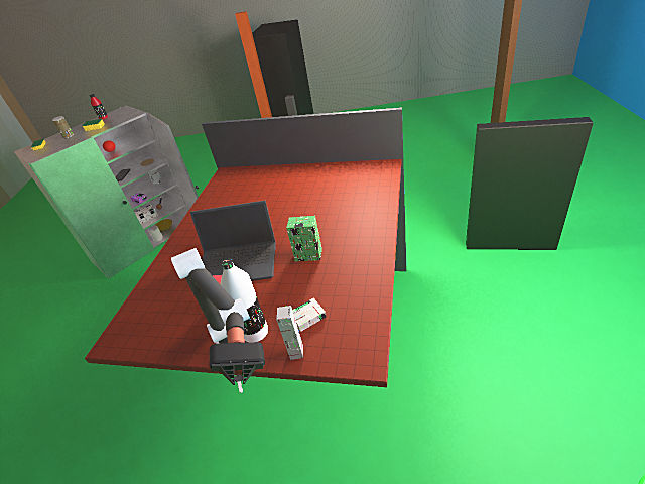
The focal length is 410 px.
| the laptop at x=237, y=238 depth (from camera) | 164 centimetres. |
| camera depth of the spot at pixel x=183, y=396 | 209 centimetres. |
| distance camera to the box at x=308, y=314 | 131 centimetres. |
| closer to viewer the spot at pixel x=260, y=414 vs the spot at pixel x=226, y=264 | The spot at pixel x=226, y=264. |
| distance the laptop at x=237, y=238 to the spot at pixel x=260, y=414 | 90 centimetres. |
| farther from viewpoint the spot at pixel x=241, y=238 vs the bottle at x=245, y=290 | The spot at pixel x=241, y=238. |
